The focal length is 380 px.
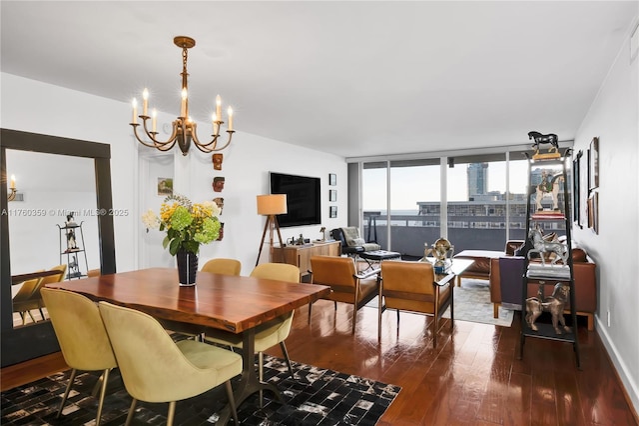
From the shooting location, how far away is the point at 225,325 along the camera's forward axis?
6.03ft

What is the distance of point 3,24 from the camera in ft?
7.82

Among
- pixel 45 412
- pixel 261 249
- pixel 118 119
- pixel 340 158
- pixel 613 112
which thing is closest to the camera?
pixel 45 412

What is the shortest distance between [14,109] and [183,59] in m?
1.77

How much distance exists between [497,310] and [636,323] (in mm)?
1937

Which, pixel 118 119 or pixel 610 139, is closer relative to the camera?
pixel 610 139

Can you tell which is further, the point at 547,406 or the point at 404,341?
the point at 404,341

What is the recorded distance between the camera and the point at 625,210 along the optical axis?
274 cm

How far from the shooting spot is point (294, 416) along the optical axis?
2385 mm

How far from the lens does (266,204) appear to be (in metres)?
5.61

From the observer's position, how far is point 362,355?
3.32m

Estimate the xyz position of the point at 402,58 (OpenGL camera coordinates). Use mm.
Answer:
(651, 1205, -2938)

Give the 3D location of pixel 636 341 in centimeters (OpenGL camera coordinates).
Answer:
(209, -84, -247)

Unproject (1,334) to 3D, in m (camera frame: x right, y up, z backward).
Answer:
(-2.65, -1.01, -3.13)

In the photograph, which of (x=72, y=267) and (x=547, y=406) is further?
(x=72, y=267)

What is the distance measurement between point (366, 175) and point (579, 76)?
19.3 feet

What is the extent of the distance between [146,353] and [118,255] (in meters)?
2.65

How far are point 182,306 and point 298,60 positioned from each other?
2031 mm

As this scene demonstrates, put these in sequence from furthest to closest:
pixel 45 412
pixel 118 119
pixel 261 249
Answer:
1. pixel 261 249
2. pixel 118 119
3. pixel 45 412

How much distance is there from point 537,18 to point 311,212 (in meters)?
5.54

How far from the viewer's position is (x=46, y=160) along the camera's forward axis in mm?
3484

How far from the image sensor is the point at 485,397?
2.58m

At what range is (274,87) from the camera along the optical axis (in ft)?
12.0
